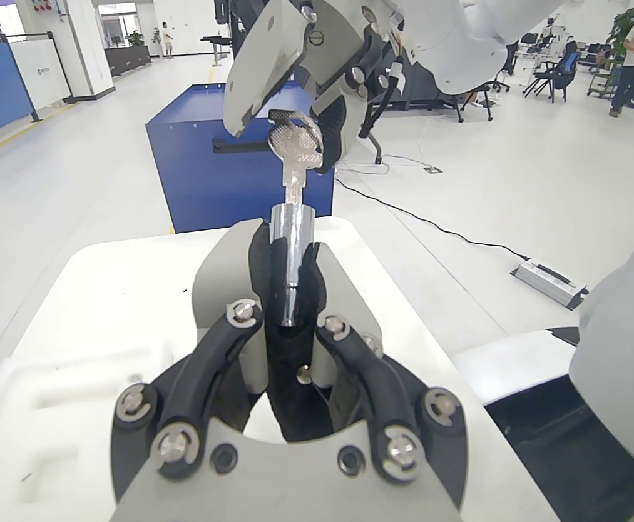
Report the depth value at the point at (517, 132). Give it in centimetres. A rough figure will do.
353cm
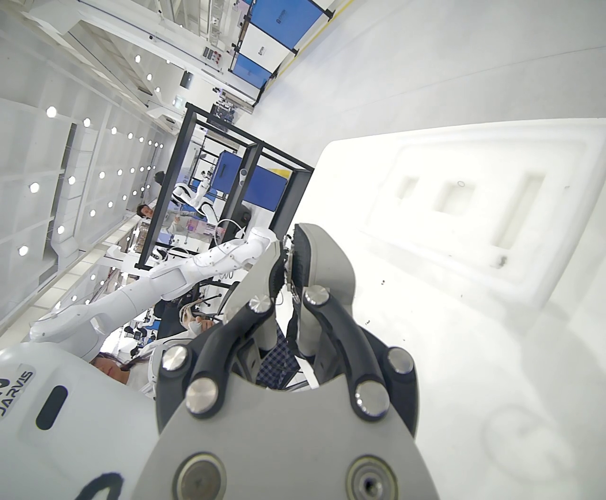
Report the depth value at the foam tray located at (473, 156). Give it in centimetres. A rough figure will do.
32cm
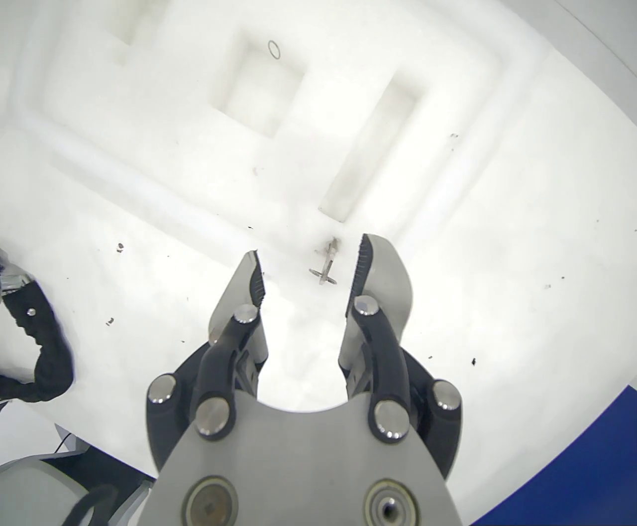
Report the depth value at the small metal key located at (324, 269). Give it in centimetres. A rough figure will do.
17cm
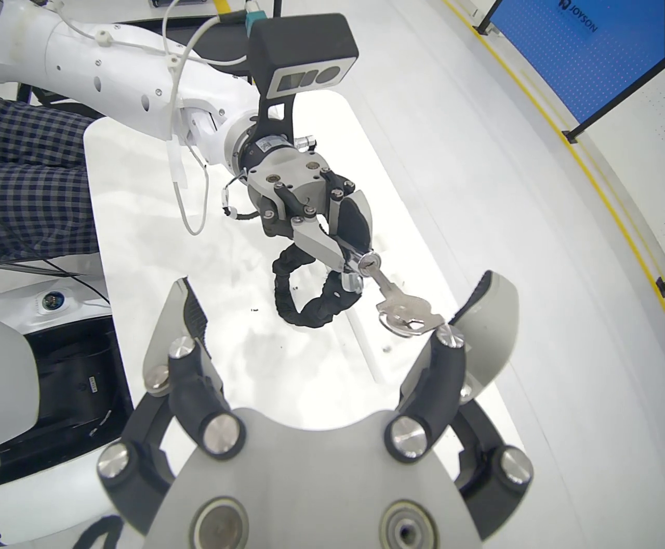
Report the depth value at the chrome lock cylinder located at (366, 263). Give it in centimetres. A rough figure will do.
18cm
